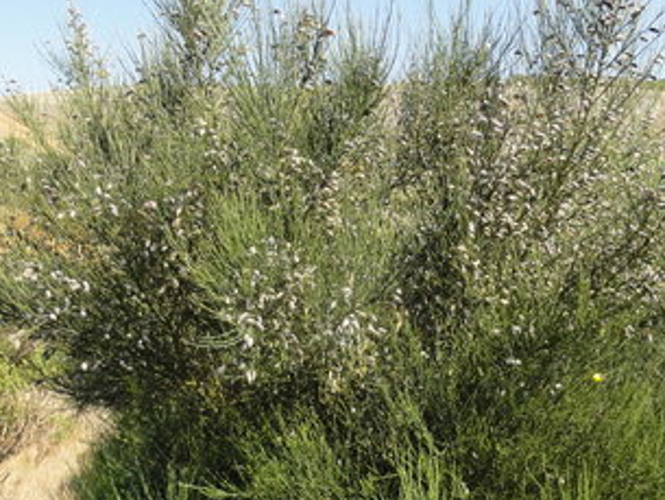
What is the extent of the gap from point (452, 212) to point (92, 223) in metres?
1.63

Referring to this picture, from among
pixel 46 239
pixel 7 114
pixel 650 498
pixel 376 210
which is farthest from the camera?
pixel 7 114

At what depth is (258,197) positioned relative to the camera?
394 cm

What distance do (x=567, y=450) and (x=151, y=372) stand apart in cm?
198

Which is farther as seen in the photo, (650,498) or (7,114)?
(7,114)

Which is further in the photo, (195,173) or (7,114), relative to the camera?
(7,114)

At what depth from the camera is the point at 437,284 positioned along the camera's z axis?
394 centimetres

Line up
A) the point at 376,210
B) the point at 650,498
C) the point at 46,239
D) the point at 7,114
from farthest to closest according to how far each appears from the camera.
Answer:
the point at 7,114 > the point at 46,239 > the point at 376,210 > the point at 650,498

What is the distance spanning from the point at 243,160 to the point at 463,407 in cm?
152

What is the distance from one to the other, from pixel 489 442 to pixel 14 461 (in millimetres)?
6365

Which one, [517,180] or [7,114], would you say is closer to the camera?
[517,180]

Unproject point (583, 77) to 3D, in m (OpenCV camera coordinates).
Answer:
(1.06, -0.72, 3.85)

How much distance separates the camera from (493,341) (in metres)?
3.53

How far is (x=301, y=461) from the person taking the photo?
3431 mm

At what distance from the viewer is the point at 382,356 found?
12.1 ft

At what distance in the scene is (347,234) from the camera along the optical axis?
3754 millimetres

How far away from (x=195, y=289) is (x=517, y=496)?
1.66 meters

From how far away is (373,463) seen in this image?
11.5 ft

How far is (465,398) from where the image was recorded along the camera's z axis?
11.6ft

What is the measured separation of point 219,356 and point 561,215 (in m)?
1.59

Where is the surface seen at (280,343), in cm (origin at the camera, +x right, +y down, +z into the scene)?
(-20, 36, 345)

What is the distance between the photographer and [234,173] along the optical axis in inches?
162

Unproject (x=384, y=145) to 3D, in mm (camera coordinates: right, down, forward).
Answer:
(261, -506, 4496)
